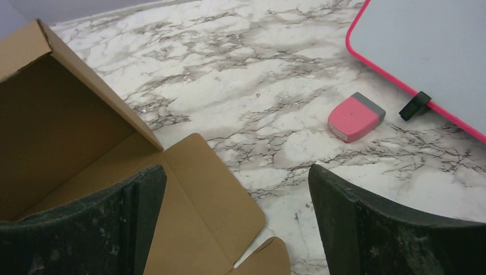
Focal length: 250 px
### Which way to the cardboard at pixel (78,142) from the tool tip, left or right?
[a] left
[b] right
a

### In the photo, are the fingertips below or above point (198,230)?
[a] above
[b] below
a

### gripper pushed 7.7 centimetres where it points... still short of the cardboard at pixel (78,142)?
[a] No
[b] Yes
b

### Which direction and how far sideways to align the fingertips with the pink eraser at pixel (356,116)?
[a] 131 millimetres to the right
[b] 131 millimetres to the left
a

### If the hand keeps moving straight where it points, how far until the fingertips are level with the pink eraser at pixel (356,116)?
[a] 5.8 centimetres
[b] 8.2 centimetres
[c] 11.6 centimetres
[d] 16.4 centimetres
c

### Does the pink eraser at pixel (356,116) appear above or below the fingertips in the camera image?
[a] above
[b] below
a

